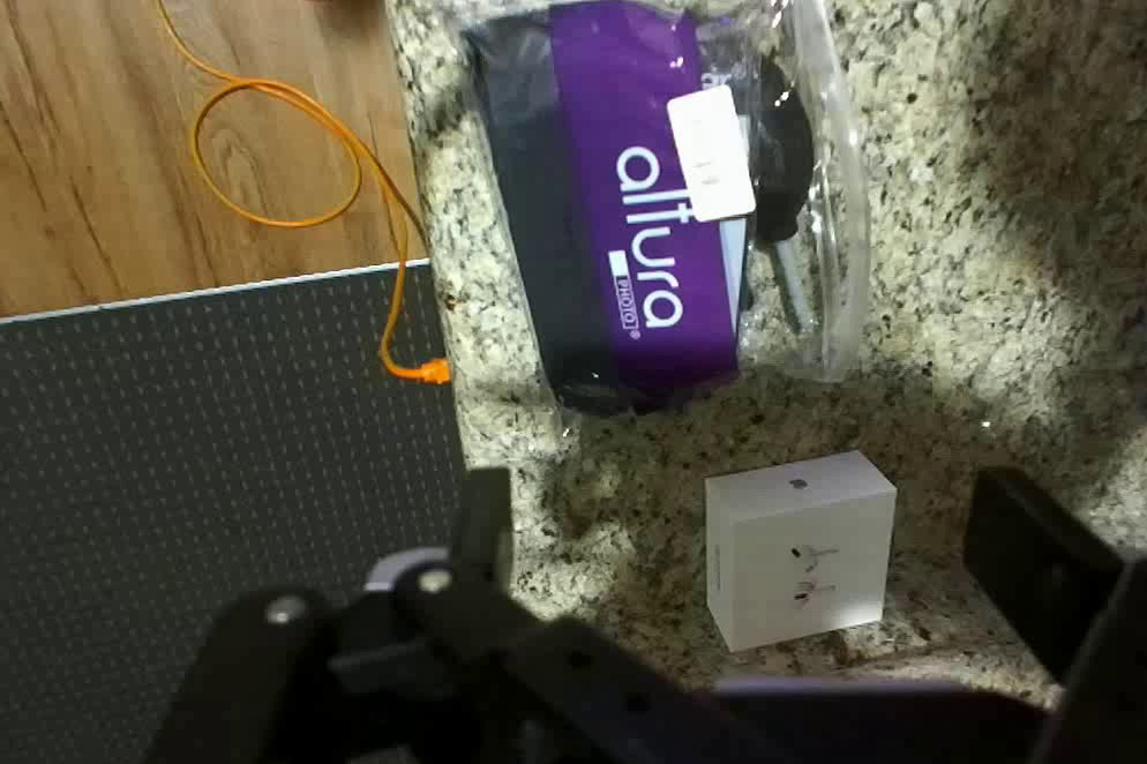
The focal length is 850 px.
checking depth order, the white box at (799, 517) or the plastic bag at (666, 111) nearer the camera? The plastic bag
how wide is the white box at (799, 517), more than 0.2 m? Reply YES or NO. NO
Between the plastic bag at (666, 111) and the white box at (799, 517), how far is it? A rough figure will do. 24 cm
